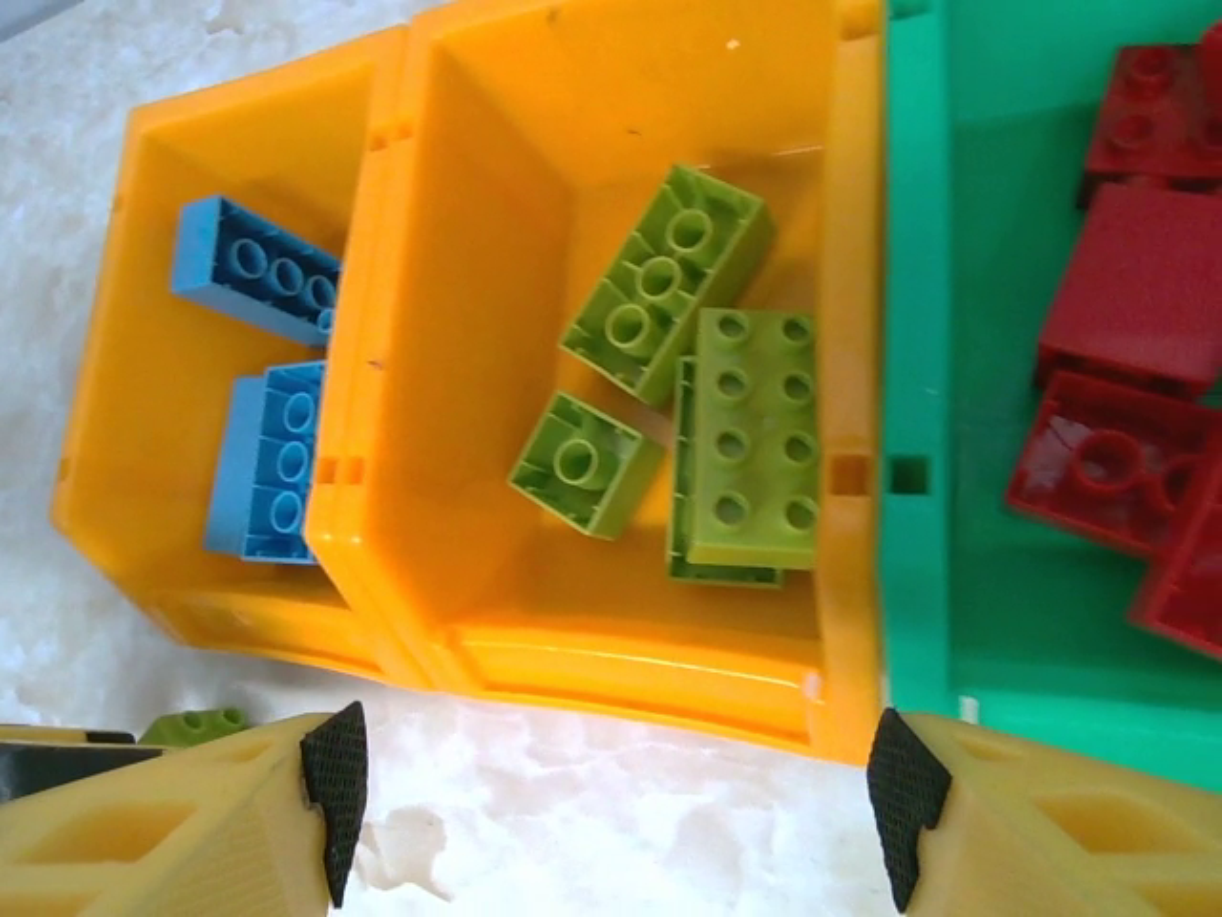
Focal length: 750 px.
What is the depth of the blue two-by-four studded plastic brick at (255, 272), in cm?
26.8
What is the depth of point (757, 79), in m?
0.193
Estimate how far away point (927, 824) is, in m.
0.078
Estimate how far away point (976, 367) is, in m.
0.192
